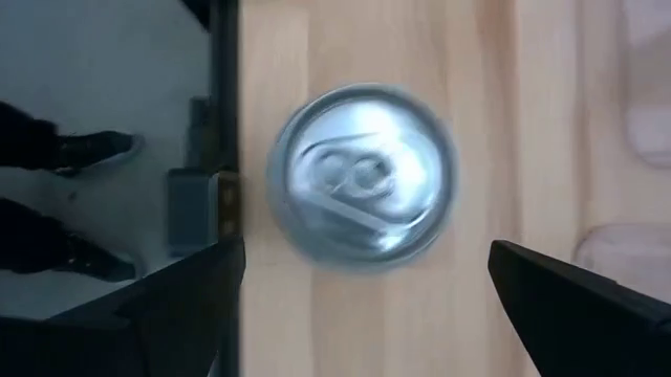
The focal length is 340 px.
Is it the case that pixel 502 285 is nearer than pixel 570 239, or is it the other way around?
pixel 502 285

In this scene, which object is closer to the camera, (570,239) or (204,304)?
(204,304)

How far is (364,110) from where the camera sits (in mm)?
101

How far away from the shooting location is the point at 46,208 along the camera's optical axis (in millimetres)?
882

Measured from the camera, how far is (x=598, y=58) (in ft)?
0.75

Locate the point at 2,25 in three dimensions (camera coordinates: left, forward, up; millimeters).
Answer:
(898, 904, 439)

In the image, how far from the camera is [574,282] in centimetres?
7.5

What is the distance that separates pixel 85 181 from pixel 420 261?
98.6cm

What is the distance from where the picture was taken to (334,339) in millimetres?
222

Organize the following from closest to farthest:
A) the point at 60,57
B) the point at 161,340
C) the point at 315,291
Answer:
1. the point at 161,340
2. the point at 315,291
3. the point at 60,57

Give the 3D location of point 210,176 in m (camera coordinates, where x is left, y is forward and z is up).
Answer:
(0.065, 0.172, 0.007)

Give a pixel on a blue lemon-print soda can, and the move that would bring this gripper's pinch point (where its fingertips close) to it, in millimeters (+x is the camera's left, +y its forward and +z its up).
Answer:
(361, 172), offset (4, -8, 24)

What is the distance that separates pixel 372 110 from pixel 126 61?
1.04 m

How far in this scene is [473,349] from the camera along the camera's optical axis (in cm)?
22.3

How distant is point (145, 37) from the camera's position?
2.987ft

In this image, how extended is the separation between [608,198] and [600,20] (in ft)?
0.40

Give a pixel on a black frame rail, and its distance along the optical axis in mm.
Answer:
[223, 125], 212 mm

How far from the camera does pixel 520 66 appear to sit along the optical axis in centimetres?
22.9

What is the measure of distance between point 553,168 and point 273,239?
193 millimetres
